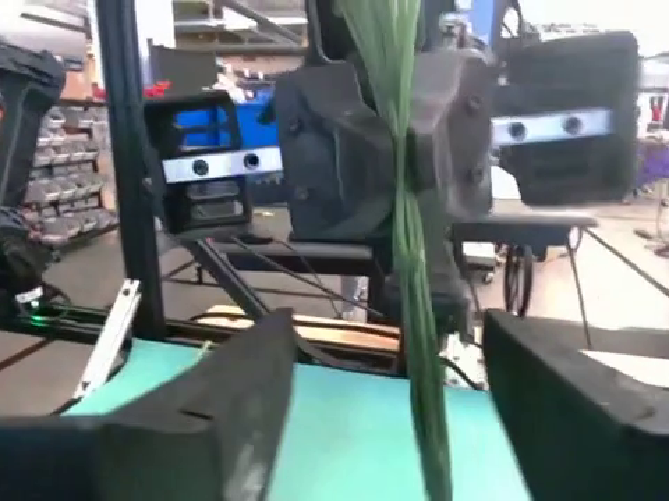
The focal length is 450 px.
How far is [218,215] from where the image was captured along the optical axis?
0.610 feet

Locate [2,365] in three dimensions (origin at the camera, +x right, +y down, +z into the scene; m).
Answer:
(-1.616, 0.560, 2.227)

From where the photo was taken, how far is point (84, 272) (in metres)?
3.36

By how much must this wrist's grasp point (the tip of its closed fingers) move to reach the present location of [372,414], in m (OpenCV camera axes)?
(0.028, 0.157, 0.375)

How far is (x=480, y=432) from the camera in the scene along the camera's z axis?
0.45 metres

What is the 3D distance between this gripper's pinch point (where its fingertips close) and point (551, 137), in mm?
112

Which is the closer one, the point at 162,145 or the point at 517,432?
the point at 517,432

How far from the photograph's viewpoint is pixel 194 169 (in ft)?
0.59

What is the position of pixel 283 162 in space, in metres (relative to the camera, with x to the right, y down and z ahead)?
(-0.017, -0.030, 0.155)

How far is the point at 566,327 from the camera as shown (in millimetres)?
2667

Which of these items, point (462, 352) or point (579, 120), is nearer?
point (579, 120)

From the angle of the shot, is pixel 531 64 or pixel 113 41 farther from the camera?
pixel 113 41

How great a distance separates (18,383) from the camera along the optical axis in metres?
2.13

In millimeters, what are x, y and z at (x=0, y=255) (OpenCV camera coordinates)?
(-495, 7, 682)

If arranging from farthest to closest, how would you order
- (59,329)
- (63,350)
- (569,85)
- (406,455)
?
(63,350) > (59,329) > (406,455) > (569,85)

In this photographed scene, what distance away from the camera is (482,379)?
52.1 cm

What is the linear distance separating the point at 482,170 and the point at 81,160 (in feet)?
15.48

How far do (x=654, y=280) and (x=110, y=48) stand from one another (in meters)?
4.03

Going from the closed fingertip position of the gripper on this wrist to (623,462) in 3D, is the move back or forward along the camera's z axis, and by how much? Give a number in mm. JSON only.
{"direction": "back", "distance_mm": 51}

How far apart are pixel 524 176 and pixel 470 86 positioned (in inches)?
2.00

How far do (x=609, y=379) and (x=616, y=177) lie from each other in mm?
130

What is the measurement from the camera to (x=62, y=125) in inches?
158.44

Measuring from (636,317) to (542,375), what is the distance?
10.844 ft

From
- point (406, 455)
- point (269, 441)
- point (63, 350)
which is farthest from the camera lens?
point (63, 350)

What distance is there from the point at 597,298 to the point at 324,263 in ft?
9.43

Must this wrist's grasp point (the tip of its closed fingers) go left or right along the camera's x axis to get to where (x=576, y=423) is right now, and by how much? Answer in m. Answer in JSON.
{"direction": "right", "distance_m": 0.023}

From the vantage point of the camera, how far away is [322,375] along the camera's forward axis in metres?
0.53
